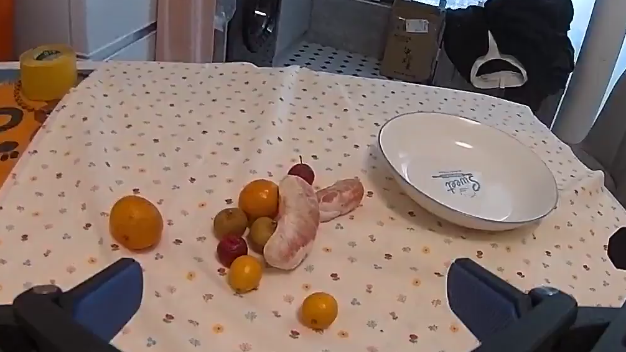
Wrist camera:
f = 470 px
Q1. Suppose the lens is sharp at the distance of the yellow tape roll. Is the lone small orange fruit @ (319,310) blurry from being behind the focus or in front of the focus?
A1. in front of the focus

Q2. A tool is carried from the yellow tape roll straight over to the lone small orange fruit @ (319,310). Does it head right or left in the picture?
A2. right

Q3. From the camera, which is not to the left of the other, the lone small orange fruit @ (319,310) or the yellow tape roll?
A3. the lone small orange fruit

